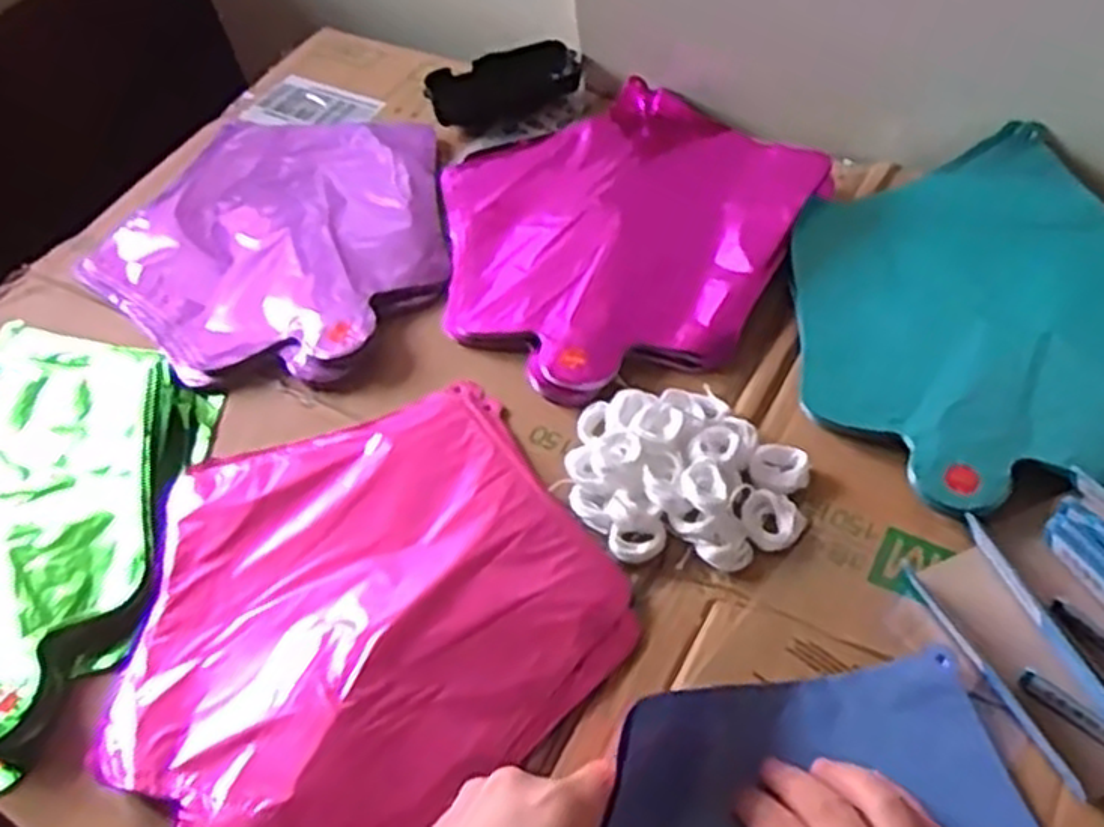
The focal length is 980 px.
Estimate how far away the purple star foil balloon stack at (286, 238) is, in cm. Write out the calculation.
Edges: (75, 268), (450, 268)
Real size ≈ 24.2 cm
Apparent size = 450 - 75 = 375 px
Depth = focal length × real size / apparent size = 980 × 24.2 / 375 = 63.2 cm
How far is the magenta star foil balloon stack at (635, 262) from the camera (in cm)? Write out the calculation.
Edges: (440, 190), (831, 190)
Real size ≈ 23.9 cm
Apparent size = 831 - 440 = 391 px
Depth = focal length × real size / apparent size = 980 × 23.9 / 391 = 59.9 cm
